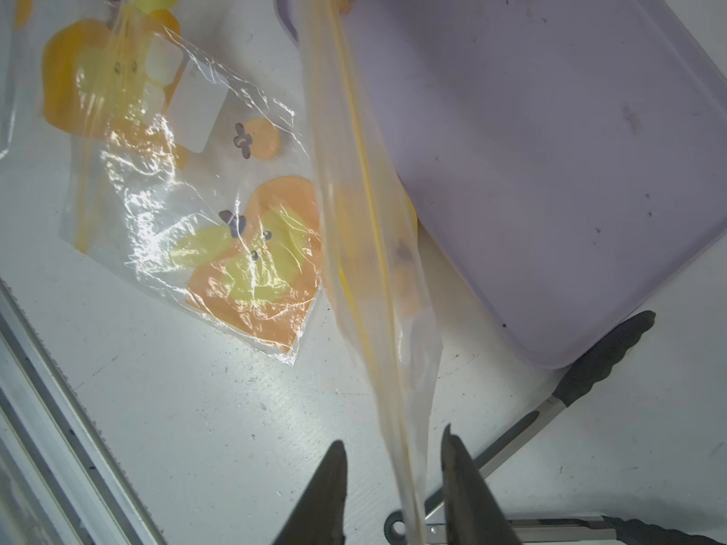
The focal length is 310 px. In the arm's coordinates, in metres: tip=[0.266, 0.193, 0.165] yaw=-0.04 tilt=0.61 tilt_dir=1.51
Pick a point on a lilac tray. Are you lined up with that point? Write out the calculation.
Lilac tray: at (582, 152)
Spot straight below the gripper: (360, 375)
Offset right in the image ~ 0.190 m
Offset up in the image ~ 0.179 m
Image right, in the arm's axes = (cos(yaw), sin(yaw)) = (cos(-0.04), sin(-0.04)) = (0.999, -0.040)
Image up, in the arm's axes = (-sin(yaw), cos(yaw)) = (0.040, 0.999)
Move = offset right * image right + offset up * image up = 0.190 * (0.999, -0.040) + 0.179 * (0.040, 0.999) = (0.197, 0.171) m
Goal = tip + move = (0.266, 0.193) + (0.197, 0.171) = (0.463, 0.364) m
Distance to move = sqrt(0.197**2 + 0.171**2) = 0.261 m
Lined up (within 0.02 m)? 0.261 >= 0.02, so no
